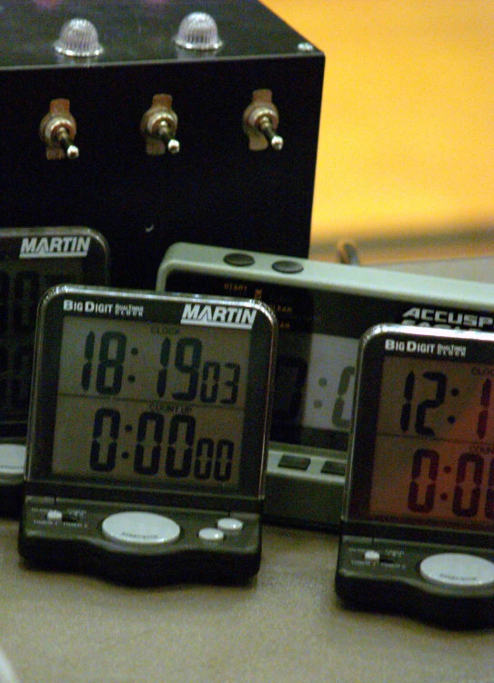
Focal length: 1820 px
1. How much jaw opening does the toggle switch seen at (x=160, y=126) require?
Somewhere near 1.6cm.
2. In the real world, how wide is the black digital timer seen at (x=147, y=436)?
10.0cm, roughly.
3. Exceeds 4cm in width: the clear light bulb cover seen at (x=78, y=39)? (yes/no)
no
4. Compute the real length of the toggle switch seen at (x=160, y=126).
I'd guess 2.6cm.
